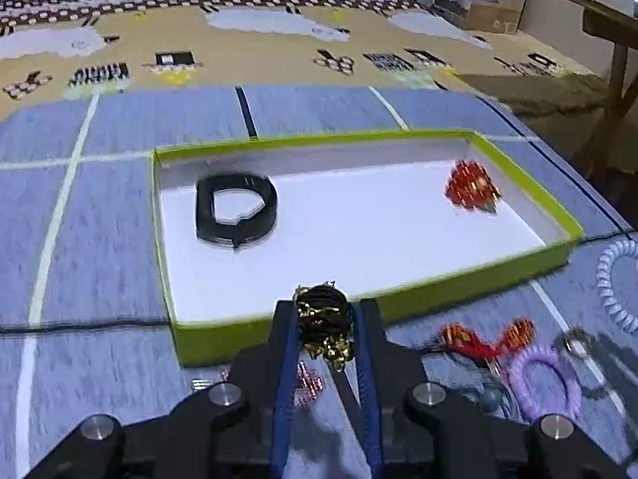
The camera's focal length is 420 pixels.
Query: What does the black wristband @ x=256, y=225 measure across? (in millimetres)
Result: The black wristband @ x=256, y=225: about 50 mm.
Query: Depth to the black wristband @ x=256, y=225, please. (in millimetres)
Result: 253 mm.
